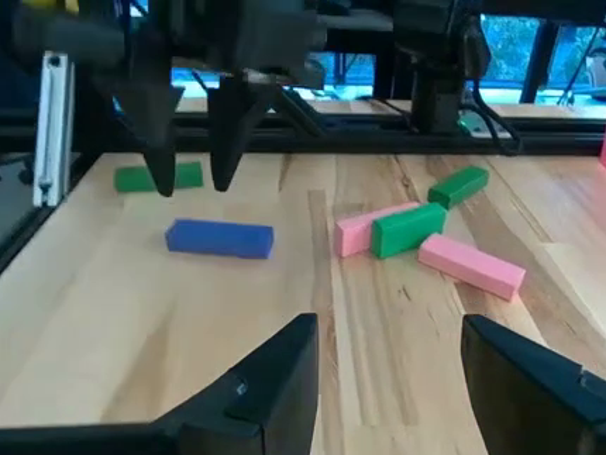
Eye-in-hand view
Operator: To approach the blue block at pixel x=195, y=237 from the side facing the green block at pixel x=400, y=231, do I come in from the right or left, in the camera view?
Robot: right
Operator: If the blue block at pixel x=195, y=237's image x-coordinate (increasing rightward) were mistakenly reported using the green block at pixel x=400, y=231's, would the value be too small or too large?
Robot: too large
Operator: From the middle of the image, which direction, left or right, should a sideways sweep go so that it meets the pink block at pixel x=454, y=258 on its way to the border?
Robot: right
